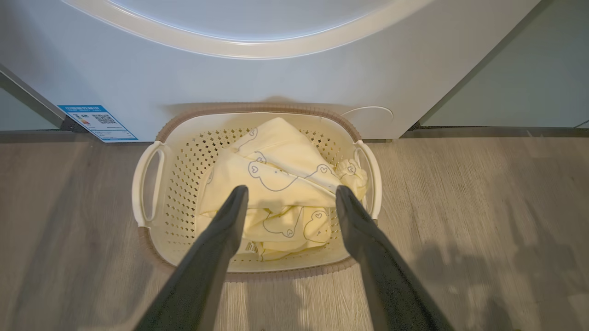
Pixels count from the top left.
| nearer of the blue label sticker at pixel <98, 121> and the clothes at pixel <276, 170> | the clothes |
| estimated 3D distance, the blue label sticker at pixel <98, 121> to the clothes at pixel <276, 170> | 0.318 meters |
| which farther the spot at pixel <51, 207> or the spot at pixel <520, 168> | the spot at pixel <520, 168> |
